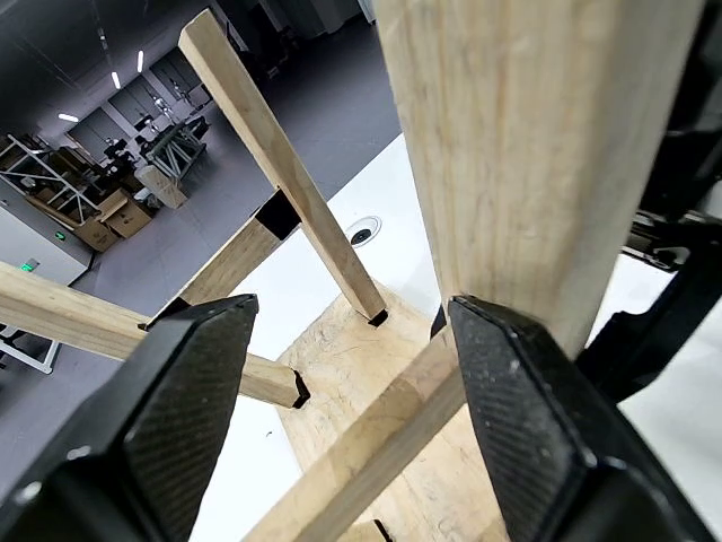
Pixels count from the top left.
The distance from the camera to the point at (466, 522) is 18.1 centimetres.
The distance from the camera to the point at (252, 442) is 30.2 centimetres.
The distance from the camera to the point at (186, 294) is 19.0 centimetres.
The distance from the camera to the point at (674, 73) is 4.8 centimetres.
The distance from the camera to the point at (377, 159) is 54.5 centimetres.
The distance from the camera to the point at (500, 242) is 7.6 centimetres.
